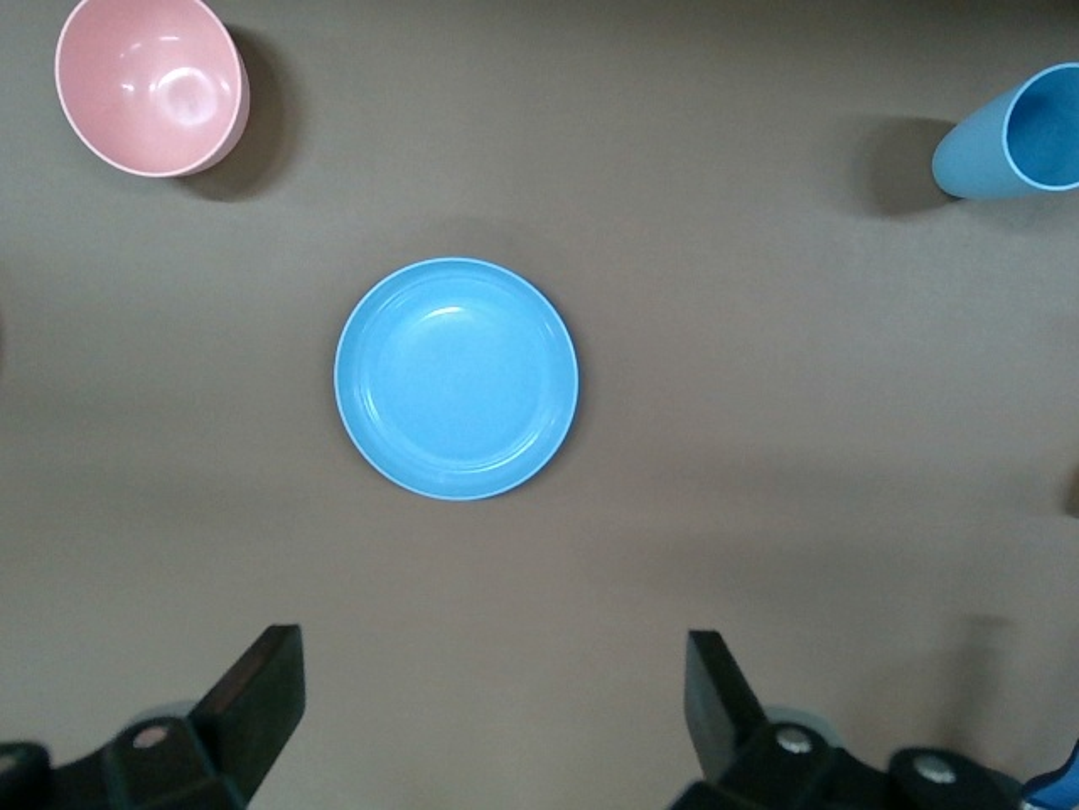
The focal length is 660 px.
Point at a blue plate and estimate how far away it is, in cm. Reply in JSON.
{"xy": [454, 377], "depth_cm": 54.8}
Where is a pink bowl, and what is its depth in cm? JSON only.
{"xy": [150, 86], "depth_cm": 50.9}
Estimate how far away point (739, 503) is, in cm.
56.4
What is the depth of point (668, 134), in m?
0.52
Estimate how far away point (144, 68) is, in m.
0.50
